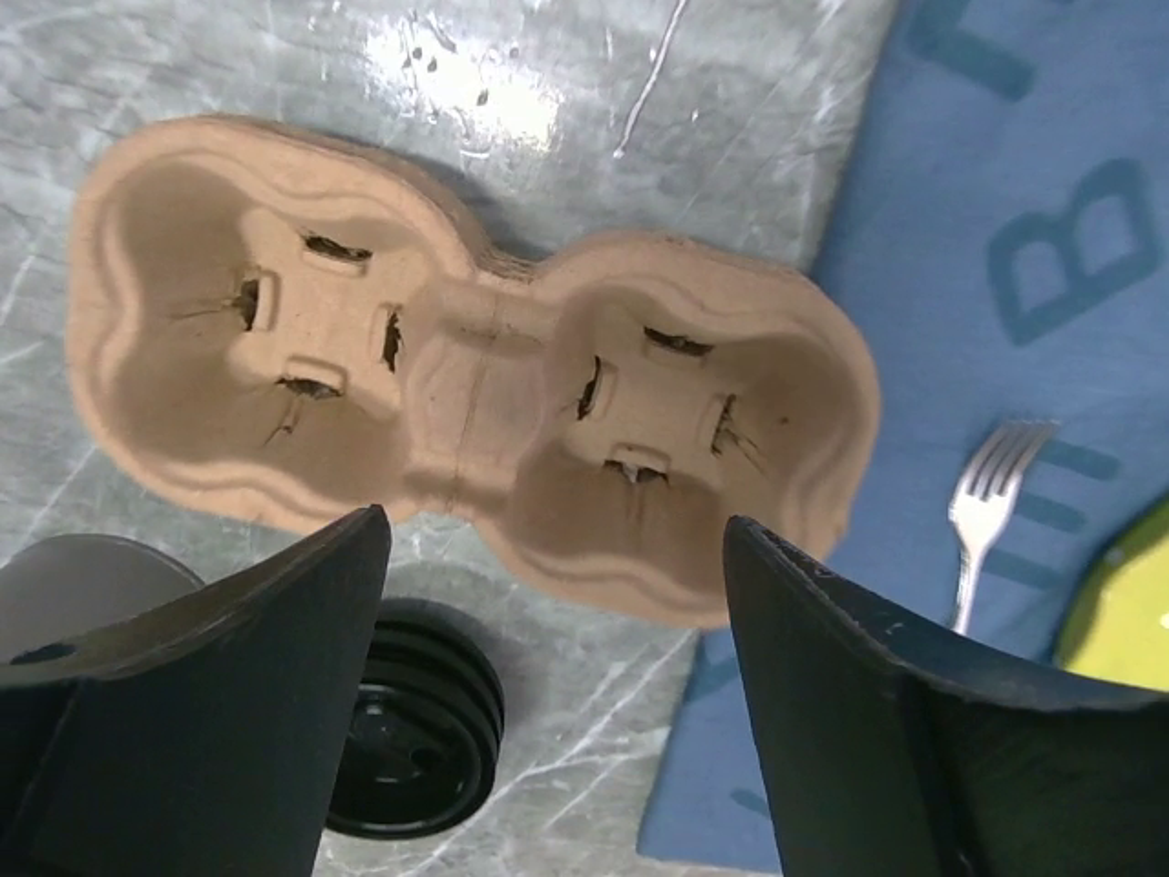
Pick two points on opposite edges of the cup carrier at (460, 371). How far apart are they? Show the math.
True size ≈ 21.1 cm
Edges: (67, 274), (862, 470)
Size in the image = sqrt((862 - 67)^2 + (470 - 274)^2) = 819 px
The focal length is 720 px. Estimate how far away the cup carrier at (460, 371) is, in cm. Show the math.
Distance from the camera = focal length * true size / size in the image = 720 * 21.1 / 819 = 18.5 cm
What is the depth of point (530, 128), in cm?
22.6
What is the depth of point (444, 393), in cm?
19.0
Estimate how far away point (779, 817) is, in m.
0.11
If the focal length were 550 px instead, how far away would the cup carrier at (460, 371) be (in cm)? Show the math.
Distance from the camera = focal length * true size / size in the image = 550 * 21.1 / 819 = 14.2 cm
